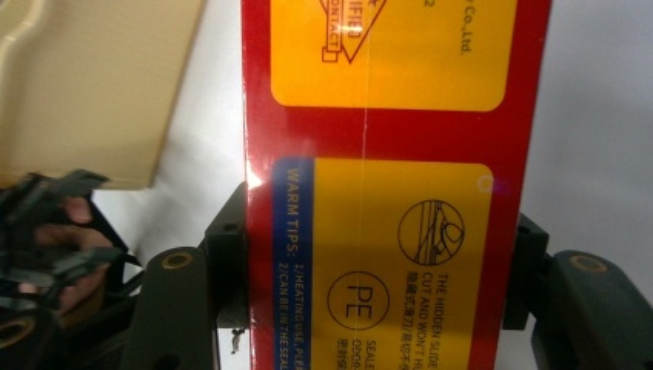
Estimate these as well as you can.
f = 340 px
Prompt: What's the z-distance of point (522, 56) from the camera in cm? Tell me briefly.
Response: 6.2 cm.

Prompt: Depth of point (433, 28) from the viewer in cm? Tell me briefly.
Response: Around 6.1 cm.

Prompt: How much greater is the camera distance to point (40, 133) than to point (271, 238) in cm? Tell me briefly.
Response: Estimated 22.6 cm.

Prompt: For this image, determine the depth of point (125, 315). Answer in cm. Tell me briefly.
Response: Looks like 6.6 cm.

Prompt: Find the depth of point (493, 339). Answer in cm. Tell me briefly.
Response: Around 7.6 cm.

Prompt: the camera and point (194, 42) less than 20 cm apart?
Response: No.

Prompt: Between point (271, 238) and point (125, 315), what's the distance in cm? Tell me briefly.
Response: They're about 3.2 cm apart.

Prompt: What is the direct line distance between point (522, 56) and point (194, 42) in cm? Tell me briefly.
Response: They're about 39.5 cm apart.

